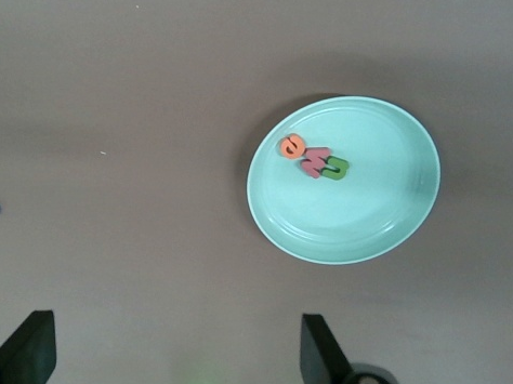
Depth to the round mint-green plate at 347,220, please. About 18.9 inches
Estimate the left/right move needed to align the gripper with the round mint-green plate at 347,220. 6.8 inches right
